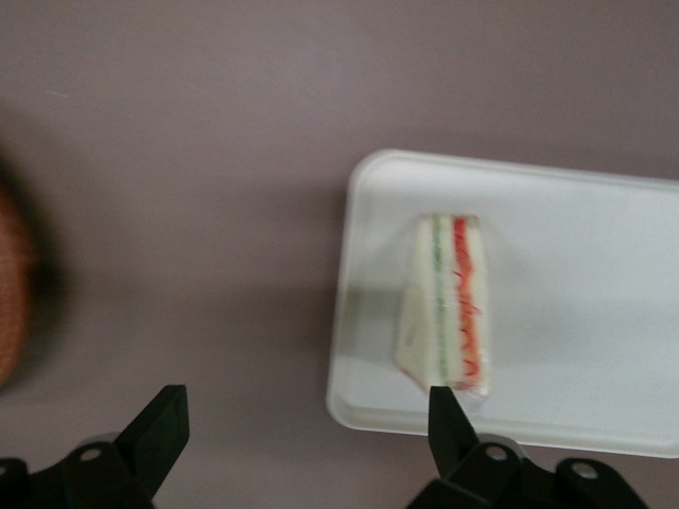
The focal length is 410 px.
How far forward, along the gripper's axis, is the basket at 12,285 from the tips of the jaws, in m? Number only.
0.157
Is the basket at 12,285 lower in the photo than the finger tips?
no
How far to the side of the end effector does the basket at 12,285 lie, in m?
left: 0.242
